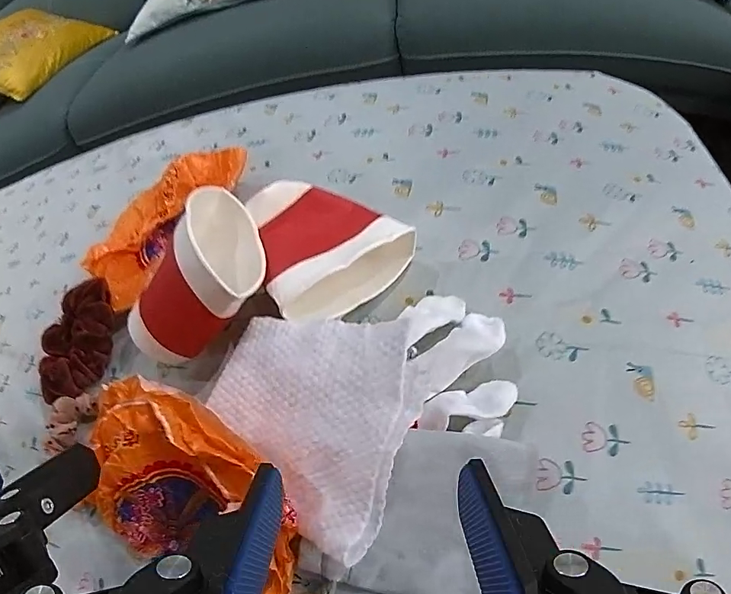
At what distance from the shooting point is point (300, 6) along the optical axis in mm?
755

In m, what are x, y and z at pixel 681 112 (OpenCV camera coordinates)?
(0.647, -0.409, 0.771)

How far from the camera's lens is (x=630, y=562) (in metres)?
0.156

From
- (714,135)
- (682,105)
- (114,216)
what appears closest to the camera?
(114,216)

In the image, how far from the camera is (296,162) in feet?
1.186

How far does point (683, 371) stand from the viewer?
20.2 centimetres

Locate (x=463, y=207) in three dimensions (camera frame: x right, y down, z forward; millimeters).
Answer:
(62, -58, 297)

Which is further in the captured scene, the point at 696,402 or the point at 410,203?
the point at 410,203

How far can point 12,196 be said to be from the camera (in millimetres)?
484

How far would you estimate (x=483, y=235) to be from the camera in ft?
0.916

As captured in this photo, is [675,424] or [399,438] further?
[675,424]

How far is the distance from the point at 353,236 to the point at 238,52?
0.680 metres

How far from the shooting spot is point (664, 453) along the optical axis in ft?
0.593

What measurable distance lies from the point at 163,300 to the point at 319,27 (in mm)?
691

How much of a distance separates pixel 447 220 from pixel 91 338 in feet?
0.773

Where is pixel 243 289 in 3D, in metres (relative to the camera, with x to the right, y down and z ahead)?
(-0.057, -0.004, 0.218)

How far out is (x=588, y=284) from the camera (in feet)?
0.801

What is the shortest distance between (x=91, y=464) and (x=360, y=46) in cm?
77.0

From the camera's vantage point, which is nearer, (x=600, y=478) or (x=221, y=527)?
(x=221, y=527)

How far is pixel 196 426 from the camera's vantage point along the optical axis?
180 mm

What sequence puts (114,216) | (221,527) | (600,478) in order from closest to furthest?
(221,527) → (600,478) → (114,216)

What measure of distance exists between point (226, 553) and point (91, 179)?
1.569 ft

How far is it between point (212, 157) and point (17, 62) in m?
1.076
